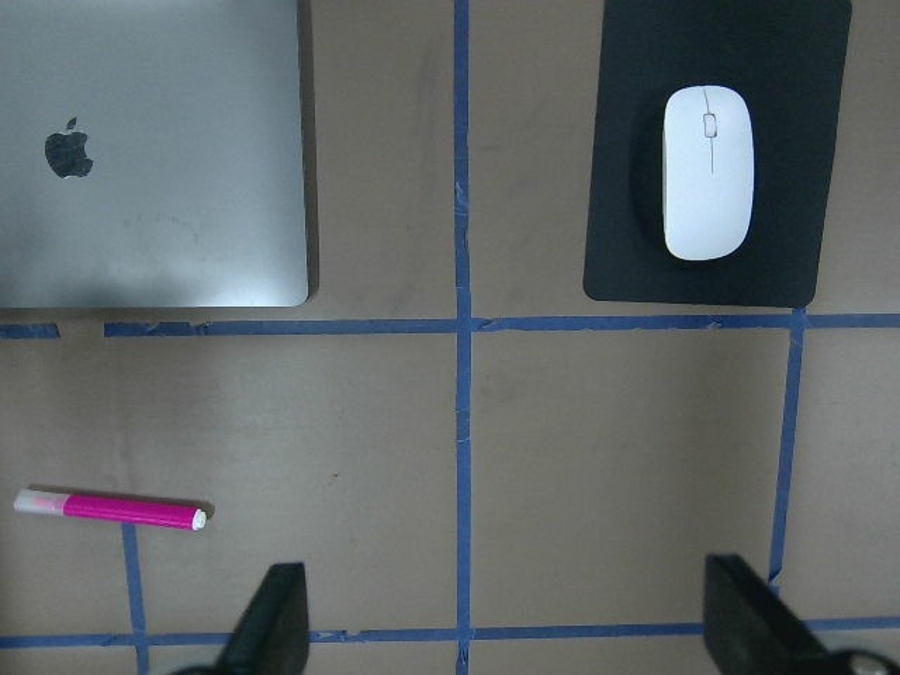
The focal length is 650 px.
| the magenta pen horizontal offset from tool tip | Left 24 cm. |
| the white mouse depth value | 41 cm. |
| required lateral move for the white mouse | Right. |
| viewer distance to the magenta pen | 47 cm. |
| Up/down (gripper camera) from the tool axis to the white mouse | Up. |
